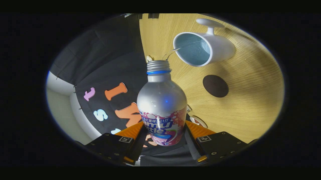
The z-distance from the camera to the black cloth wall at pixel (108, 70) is 812mm.
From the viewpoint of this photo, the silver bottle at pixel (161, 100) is 81mm away.
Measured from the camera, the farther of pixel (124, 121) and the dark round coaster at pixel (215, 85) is pixel (124, 121).
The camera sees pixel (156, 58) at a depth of 572mm.
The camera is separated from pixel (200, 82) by 328mm.
